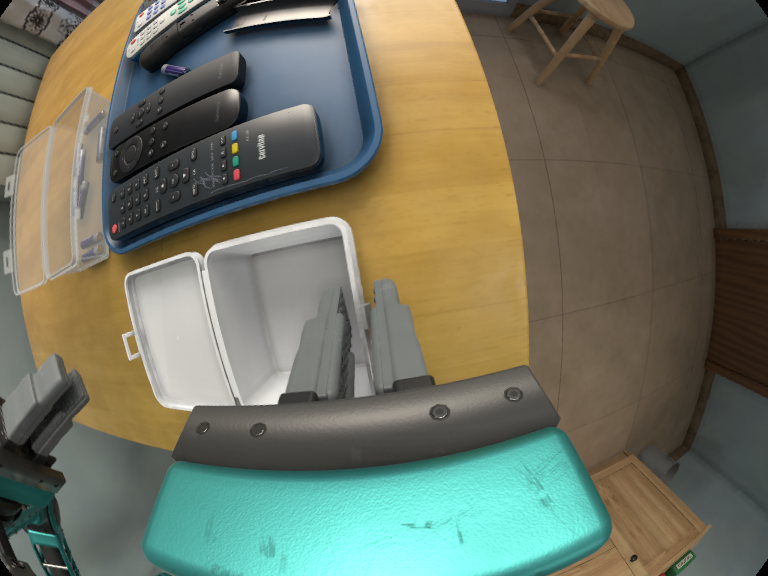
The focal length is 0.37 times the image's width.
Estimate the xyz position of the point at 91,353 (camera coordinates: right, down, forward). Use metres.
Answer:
(-0.365, 0.082, 0.210)

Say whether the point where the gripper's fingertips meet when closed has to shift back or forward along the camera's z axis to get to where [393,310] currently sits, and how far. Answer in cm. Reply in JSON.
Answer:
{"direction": "back", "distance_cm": 3.7}

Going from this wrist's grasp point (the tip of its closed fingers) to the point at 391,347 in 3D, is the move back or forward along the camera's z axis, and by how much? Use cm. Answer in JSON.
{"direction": "back", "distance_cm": 5.8}

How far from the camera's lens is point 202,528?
0.108 ft

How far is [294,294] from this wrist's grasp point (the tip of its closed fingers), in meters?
0.064

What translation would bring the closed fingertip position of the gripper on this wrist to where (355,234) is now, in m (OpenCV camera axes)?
(-0.007, -0.046, 0.035)

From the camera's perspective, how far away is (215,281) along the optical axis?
0.475 ft

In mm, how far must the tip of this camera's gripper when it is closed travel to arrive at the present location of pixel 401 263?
51

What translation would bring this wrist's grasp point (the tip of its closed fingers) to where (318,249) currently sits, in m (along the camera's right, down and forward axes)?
(-0.032, -0.036, 0.034)

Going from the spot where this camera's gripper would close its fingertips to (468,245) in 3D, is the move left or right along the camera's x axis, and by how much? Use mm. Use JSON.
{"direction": "right", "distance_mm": 70}

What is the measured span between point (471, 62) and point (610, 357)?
1343mm

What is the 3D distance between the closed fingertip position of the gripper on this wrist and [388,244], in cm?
5.5

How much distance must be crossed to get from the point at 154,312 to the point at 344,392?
6.37 inches

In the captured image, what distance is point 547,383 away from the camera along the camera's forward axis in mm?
987

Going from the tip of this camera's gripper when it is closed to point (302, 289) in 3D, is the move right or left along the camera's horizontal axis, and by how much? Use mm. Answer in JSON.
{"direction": "left", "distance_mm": 45}

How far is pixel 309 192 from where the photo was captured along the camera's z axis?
0.606ft

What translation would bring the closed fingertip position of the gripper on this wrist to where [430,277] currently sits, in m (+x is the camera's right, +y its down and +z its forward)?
(0.043, -0.017, 0.038)

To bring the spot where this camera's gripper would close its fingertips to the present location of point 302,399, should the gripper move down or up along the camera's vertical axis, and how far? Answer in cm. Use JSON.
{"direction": "down", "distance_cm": 2.3}

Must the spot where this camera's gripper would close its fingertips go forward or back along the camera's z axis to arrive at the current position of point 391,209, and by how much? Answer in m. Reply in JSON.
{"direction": "forward", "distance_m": 0.033}

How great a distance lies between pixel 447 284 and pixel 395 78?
0.159 metres
